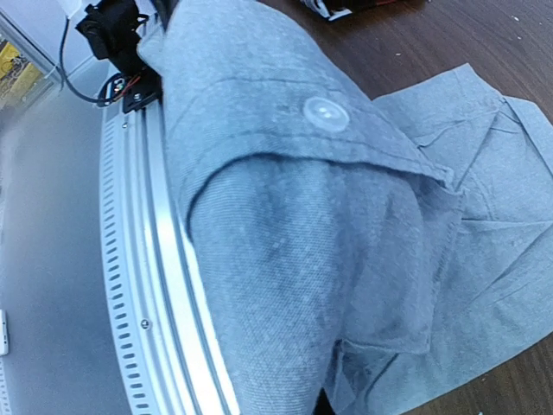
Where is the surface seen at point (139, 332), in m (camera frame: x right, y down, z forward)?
(-0.144, 0.129, 0.256)

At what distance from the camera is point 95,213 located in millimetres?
330

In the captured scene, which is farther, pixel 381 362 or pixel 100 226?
pixel 100 226

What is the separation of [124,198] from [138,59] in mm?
229

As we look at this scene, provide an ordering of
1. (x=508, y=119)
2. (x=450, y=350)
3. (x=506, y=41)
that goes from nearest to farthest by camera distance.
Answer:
(x=450, y=350) → (x=508, y=119) → (x=506, y=41)

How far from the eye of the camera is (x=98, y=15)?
279 mm

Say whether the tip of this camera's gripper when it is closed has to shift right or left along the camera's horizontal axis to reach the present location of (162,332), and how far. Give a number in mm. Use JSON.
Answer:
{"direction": "left", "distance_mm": 117}

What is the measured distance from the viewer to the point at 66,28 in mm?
285

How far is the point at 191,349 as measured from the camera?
240 mm

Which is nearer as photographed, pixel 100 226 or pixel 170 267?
pixel 170 267

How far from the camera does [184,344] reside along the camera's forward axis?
9.55 inches

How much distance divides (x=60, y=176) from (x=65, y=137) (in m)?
0.096

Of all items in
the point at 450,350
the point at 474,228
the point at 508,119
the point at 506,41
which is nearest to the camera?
the point at 450,350

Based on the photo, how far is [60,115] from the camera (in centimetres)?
47.1

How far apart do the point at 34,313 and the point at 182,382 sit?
28.3cm

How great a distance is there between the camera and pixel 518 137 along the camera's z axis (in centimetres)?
22.5

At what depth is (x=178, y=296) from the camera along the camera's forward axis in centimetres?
26.2

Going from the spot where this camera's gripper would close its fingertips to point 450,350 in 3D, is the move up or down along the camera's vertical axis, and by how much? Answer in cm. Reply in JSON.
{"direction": "down", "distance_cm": 5.8}

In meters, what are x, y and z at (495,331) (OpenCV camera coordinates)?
(0.172, 0.100, 0.175)

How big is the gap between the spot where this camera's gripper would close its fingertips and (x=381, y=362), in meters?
0.140

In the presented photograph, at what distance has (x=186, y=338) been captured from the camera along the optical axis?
0.245m

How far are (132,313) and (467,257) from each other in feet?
1.052

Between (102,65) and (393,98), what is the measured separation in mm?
567

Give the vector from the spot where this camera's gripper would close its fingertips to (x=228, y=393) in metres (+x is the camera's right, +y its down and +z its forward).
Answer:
(-0.047, 0.109, 0.125)

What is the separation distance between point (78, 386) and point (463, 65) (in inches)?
23.59

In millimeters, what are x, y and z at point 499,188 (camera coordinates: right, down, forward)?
(198, -15, 214)

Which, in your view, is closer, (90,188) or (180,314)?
(180,314)
